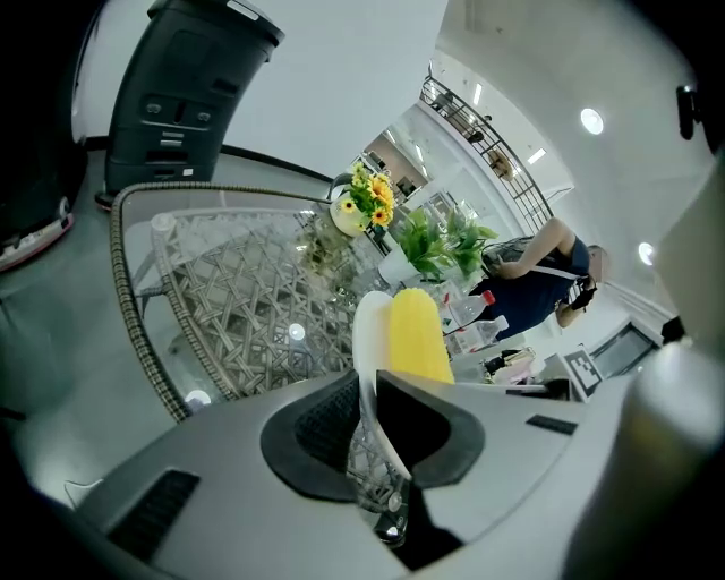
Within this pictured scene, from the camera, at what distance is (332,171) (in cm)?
254.4

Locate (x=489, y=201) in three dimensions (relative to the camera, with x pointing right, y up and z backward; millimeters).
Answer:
(3024, 2120, -3312)

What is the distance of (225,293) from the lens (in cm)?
17.1

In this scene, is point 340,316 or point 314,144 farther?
point 314,144

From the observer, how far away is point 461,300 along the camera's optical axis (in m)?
0.381

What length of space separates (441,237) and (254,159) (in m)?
2.086

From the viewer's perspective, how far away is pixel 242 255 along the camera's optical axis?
21.1 cm

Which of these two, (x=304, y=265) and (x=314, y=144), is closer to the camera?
(x=304, y=265)

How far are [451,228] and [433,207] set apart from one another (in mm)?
4417

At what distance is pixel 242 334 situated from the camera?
0.544ft

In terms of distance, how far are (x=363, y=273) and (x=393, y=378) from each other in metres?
0.371

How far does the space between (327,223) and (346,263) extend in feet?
0.424

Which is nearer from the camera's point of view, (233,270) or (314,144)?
(233,270)

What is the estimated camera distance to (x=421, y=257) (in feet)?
1.431

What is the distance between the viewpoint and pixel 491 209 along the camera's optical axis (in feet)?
11.090

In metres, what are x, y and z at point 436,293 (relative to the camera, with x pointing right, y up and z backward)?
(0.196, -0.014, -0.444)

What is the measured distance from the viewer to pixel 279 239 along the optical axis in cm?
28.1

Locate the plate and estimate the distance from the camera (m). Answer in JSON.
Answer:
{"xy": [368, 330], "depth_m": 0.126}
